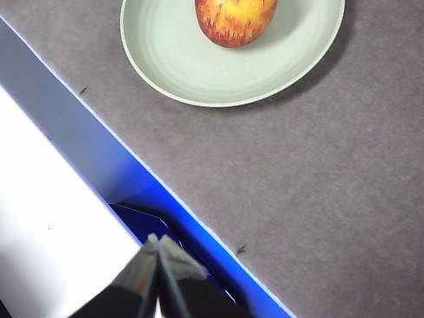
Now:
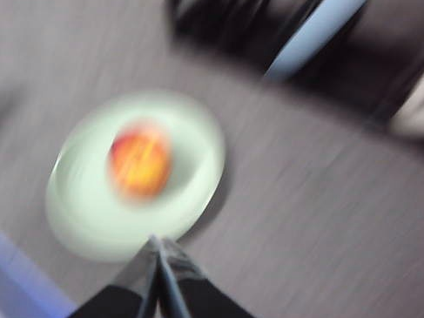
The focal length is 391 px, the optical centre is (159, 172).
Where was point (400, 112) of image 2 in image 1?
out of view
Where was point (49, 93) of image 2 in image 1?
out of view
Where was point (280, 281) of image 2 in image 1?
[398, 163]
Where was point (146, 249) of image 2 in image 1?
on the gripper
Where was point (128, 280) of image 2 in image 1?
on the gripper
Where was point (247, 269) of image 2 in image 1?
[357, 144]
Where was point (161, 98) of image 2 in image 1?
out of view
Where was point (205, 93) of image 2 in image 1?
out of view
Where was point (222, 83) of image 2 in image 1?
out of view
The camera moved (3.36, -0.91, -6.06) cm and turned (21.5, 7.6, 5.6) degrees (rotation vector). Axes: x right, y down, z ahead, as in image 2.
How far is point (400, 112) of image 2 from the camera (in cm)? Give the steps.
Match in image 1: out of view, so can't triangulate
Depth ~ 43.0 cm
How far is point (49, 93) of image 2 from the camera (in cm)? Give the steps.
Match in image 1: out of view, so can't triangulate
Depth ~ 58.6 cm
